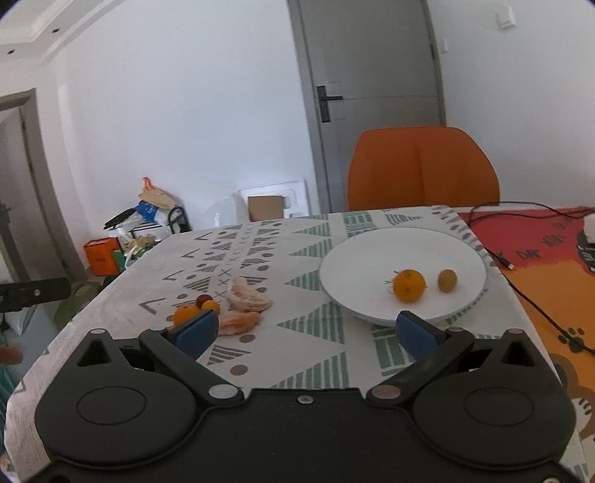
The camera's distance to the orange chair at x=422, y=167 comes out to 78.0 cm.
Between the smaller yellowish fruit at x=447, y=280 and the white plate at x=372, y=256, the lens is nearest to the smaller yellowish fruit.
As for the surface at x=309, y=21 and the red-orange mat at x=539, y=256, the farther away is the surface at x=309, y=21.
Between the surface at x=443, y=103 and the surface at x=251, y=328, the more distant from the lens is the surface at x=443, y=103.
